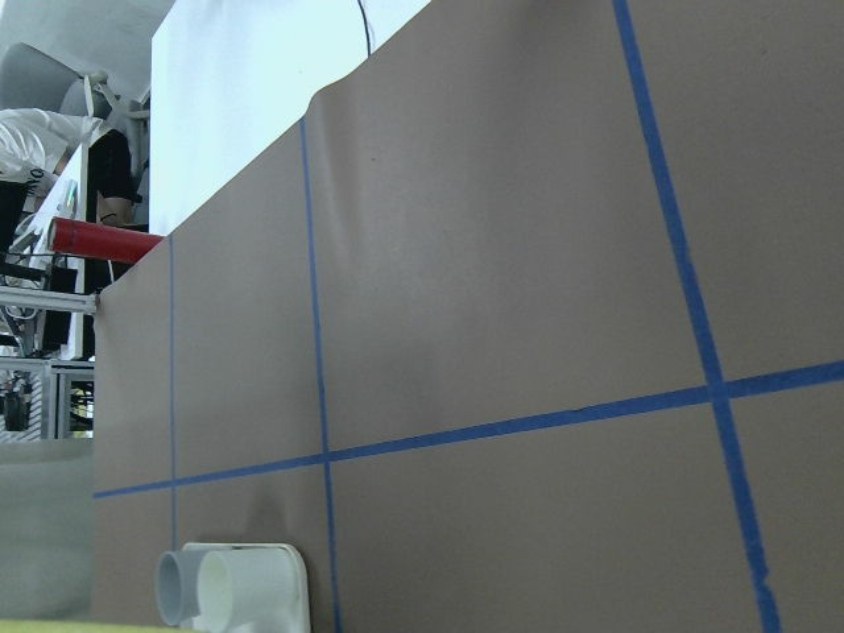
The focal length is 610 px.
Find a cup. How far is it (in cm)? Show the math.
Position in the image: (247, 586)
Edges: (198, 593), (297, 585)
Size in the image = √((297 - 198)² + (593 - 585)²) = 99 px
True size ≈ 10.0 cm
Depth = focal length · true size / size in the image = 610 · 10.0 / 99 = 61.6 cm
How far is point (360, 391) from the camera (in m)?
0.597
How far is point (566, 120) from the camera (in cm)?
44.8
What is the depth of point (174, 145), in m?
1.305
